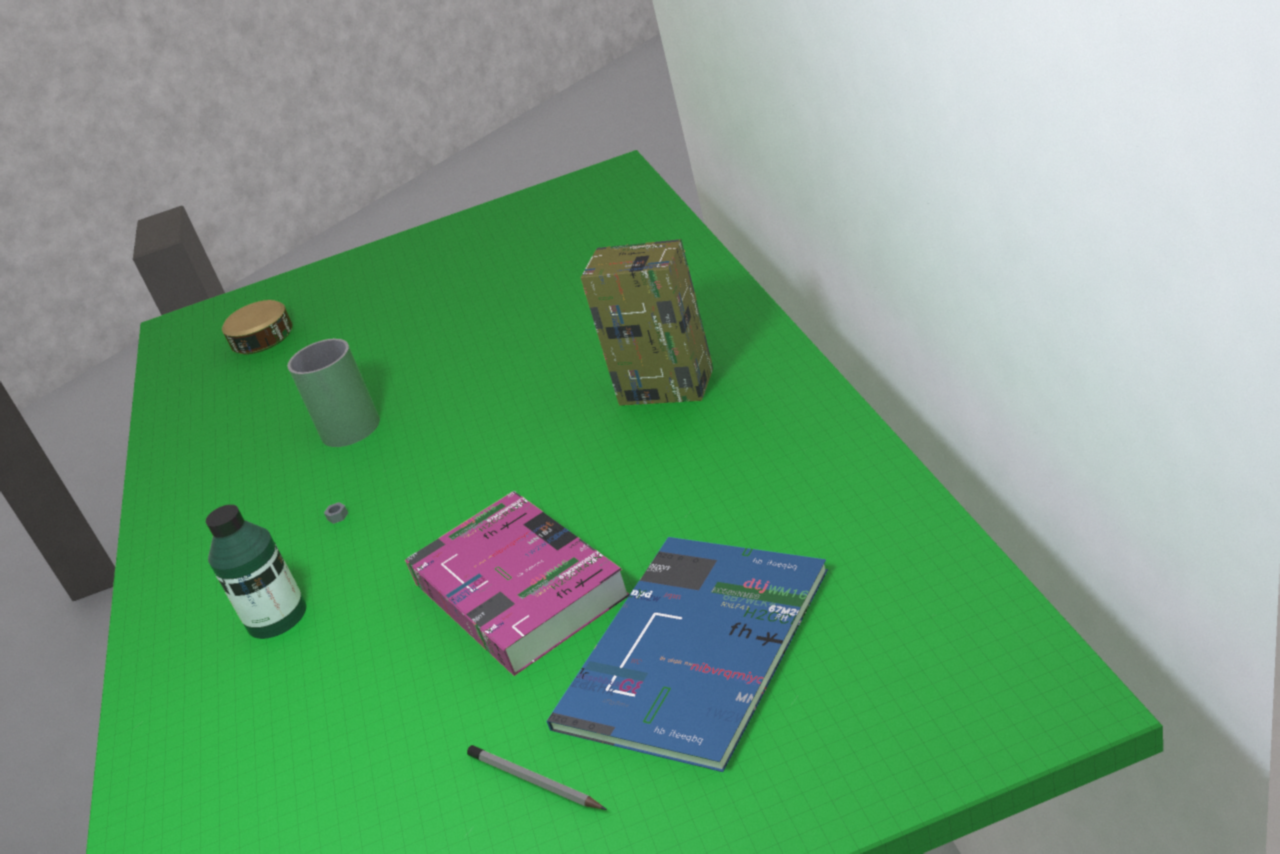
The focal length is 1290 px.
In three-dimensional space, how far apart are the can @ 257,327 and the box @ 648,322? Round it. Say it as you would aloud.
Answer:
two feet
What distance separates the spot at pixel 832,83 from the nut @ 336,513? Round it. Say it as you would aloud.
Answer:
two feet
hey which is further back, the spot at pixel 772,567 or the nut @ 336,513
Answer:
the nut @ 336,513
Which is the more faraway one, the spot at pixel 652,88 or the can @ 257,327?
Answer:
the spot at pixel 652,88
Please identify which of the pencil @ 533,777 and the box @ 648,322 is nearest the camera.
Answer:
the pencil
